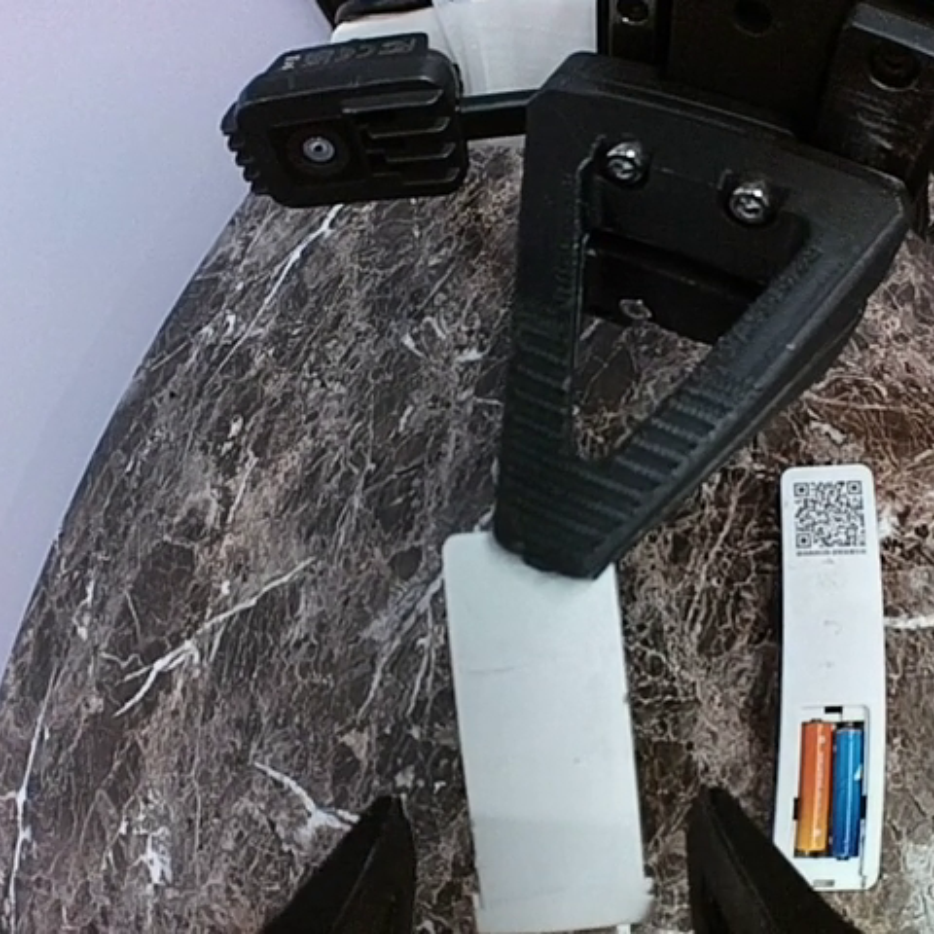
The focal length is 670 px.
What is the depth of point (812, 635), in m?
0.205
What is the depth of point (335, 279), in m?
0.423
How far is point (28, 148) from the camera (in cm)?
37.5
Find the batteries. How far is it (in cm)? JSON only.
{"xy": [831, 789], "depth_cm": 18.2}
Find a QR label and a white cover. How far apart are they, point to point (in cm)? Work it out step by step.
QR label: pixel (829, 518), depth ~ 22.1 cm
White cover: pixel (543, 720), depth ~ 8.7 cm
Difference in the image plane ~ 10.4 cm
Depth difference = 22.1 - 8.7 = 13.4 cm
Distance = sqrt(difference in the image plane**2 + depth difference**2) = sqrt(10.4**2 + 13.4**2) = 17.0 cm
